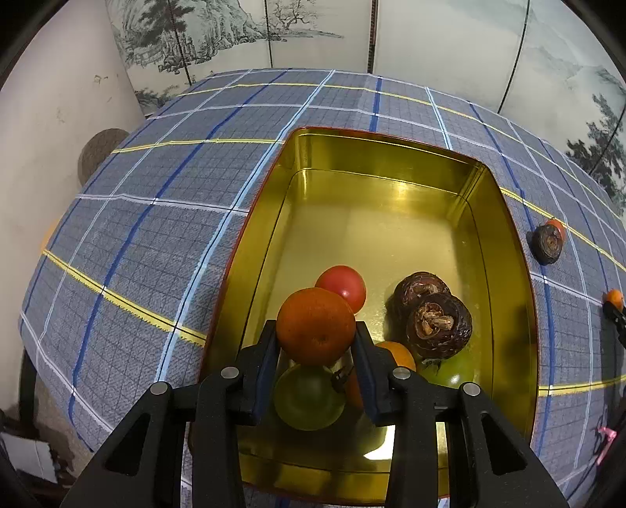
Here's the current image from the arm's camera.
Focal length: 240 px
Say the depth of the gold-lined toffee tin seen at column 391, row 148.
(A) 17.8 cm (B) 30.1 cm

(A) 17.8 cm

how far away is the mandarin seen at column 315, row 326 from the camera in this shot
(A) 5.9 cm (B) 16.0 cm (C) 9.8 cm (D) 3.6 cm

(C) 9.8 cm

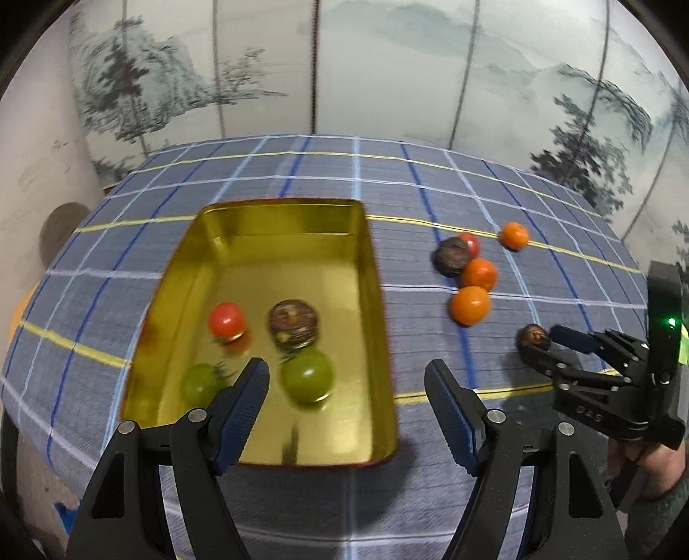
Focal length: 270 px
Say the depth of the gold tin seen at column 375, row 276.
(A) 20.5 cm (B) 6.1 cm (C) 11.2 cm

(A) 20.5 cm

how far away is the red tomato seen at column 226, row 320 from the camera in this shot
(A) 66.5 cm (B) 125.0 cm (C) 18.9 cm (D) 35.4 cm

(C) 18.9 cm

